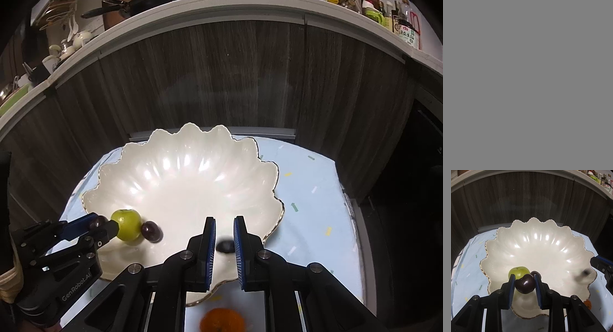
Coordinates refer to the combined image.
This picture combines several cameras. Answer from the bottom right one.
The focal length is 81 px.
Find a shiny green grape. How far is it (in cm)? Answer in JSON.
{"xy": [518, 271], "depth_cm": 15.6}
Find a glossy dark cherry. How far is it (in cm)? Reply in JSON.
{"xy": [525, 284], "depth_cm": 10.0}
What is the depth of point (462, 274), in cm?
19.3
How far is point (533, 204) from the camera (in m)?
0.368
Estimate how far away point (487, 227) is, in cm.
45.1
